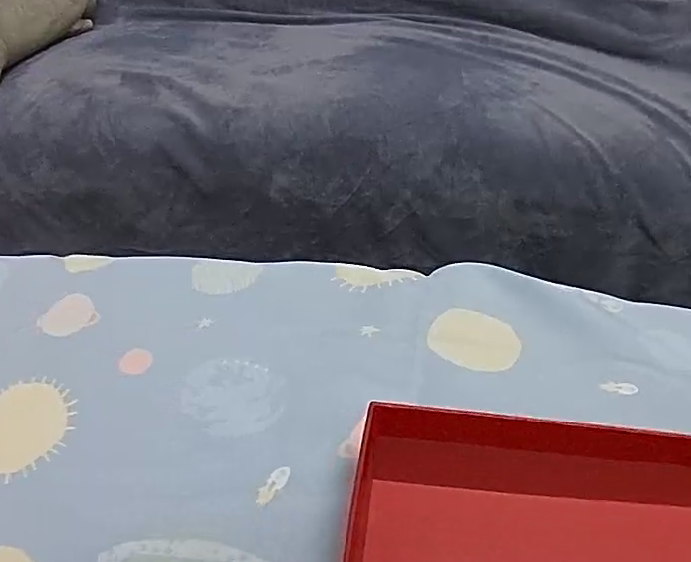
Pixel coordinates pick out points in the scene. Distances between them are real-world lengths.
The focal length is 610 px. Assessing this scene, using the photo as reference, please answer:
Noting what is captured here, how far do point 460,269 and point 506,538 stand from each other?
186 mm

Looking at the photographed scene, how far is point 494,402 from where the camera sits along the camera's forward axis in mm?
291

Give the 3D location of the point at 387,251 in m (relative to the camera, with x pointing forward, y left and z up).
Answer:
(0.792, -0.054, 0.038)

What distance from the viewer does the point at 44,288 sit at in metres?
0.37

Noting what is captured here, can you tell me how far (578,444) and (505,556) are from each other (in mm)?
54

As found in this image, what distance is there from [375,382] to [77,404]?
15.6 centimetres

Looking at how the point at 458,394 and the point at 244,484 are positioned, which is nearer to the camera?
the point at 244,484

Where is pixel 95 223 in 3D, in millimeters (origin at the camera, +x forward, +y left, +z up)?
(799, 347, 91)

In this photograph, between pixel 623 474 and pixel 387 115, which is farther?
pixel 387 115

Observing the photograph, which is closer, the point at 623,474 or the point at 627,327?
the point at 623,474

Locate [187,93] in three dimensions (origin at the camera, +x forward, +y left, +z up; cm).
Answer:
(78.8, 21.9, 25.7)

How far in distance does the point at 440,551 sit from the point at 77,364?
0.22 meters

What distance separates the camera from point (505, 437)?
0.735 ft

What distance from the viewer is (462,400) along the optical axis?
292 millimetres

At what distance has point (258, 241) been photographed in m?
0.80

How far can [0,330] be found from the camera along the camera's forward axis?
342 mm

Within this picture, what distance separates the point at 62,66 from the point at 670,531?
1.01 metres

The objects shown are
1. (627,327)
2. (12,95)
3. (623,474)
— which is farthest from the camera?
(12,95)

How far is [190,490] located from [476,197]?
57.7 cm

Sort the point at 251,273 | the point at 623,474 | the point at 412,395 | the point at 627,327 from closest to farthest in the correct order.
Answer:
the point at 623,474, the point at 412,395, the point at 627,327, the point at 251,273

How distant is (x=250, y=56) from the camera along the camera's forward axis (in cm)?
87.6

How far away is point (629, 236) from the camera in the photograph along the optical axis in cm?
74.8

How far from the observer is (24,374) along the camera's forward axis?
31.1cm
